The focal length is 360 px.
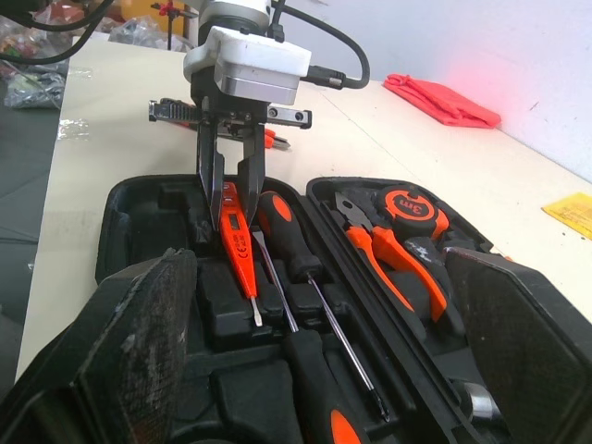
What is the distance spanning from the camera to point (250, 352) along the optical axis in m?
0.192

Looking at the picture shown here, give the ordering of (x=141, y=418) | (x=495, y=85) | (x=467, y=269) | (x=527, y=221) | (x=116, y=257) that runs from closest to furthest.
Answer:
(x=141, y=418)
(x=467, y=269)
(x=116, y=257)
(x=527, y=221)
(x=495, y=85)

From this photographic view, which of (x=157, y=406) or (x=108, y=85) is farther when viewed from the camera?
(x=108, y=85)

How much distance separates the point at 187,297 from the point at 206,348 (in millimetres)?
113

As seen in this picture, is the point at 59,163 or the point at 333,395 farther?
the point at 59,163

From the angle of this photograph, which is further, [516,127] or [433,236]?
[516,127]

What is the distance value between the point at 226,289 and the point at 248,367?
0.050m

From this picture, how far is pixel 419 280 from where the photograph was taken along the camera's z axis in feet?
0.835

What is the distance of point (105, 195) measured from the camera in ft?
0.945

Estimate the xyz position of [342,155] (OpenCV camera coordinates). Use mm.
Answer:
(59, -84, 459)

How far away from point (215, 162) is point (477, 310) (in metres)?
0.194

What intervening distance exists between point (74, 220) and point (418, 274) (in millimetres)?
249

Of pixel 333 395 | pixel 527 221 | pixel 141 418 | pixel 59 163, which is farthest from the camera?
pixel 527 221

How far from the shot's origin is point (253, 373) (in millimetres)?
174

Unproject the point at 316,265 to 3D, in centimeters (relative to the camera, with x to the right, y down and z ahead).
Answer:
(1.4, 2.8, 24.1)

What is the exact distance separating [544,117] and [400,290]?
639 mm

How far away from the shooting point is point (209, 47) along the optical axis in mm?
196

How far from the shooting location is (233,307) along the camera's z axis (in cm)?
20.3

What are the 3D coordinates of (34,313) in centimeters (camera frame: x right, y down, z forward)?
(-14.2, 4.9, 19.6)

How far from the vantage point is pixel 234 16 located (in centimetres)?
23.0

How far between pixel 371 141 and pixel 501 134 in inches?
14.90

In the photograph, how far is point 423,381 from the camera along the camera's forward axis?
0.610 ft

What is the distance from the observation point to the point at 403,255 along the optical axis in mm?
275
